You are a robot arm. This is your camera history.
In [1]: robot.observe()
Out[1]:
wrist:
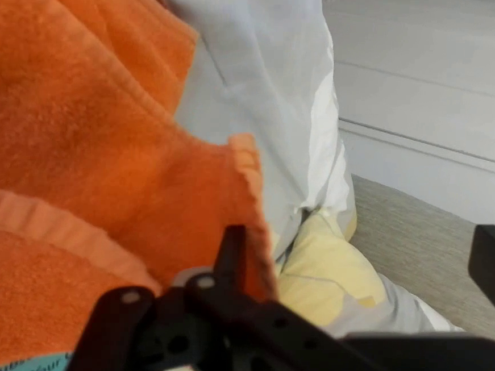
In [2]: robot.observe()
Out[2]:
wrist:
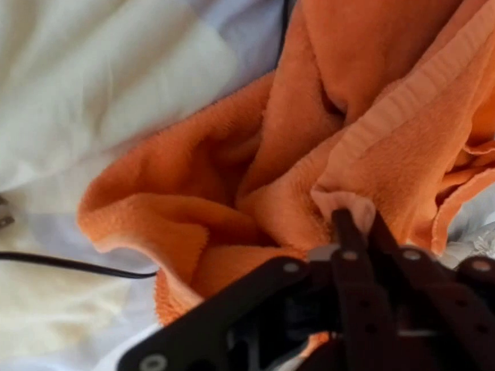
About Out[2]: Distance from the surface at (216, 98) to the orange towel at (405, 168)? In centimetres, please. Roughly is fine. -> About 13 cm.
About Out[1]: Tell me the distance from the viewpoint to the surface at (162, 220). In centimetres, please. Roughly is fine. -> About 18 cm.
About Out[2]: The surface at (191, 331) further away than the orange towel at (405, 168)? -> No.
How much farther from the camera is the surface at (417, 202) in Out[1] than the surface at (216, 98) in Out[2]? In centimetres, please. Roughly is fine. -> 59 cm.
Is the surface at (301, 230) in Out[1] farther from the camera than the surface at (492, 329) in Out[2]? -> Yes.
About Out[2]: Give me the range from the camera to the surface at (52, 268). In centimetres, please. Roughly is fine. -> About 25 cm.
